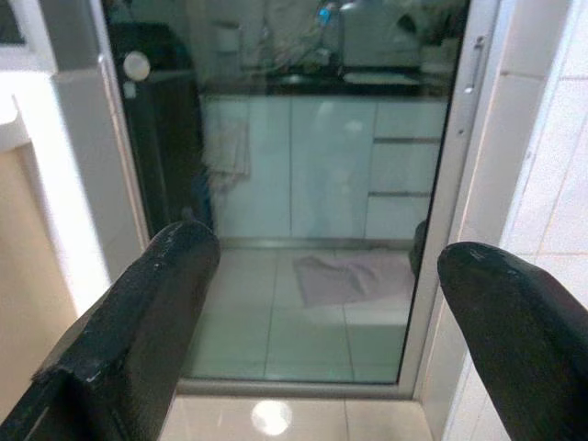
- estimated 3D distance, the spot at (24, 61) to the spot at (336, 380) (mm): 971
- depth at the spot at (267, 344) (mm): 1010
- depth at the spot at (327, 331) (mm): 982
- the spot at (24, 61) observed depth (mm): 483
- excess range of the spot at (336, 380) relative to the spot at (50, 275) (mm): 450
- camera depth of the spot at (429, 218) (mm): 773
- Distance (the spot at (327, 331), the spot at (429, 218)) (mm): 411
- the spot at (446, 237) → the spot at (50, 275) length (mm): 722
